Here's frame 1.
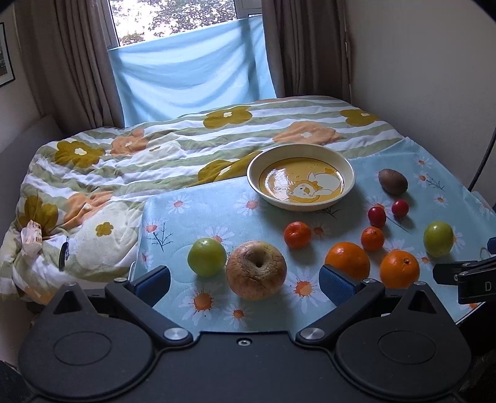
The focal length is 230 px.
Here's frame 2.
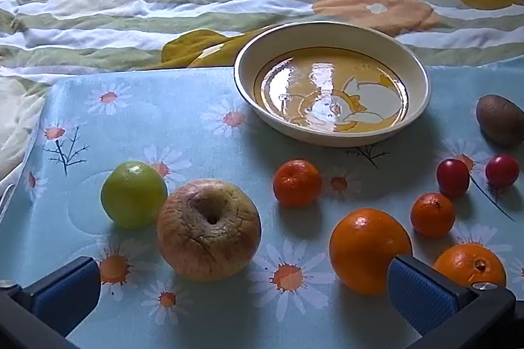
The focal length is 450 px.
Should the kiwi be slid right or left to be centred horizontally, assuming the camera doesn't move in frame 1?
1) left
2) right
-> 1
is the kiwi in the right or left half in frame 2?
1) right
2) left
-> 1
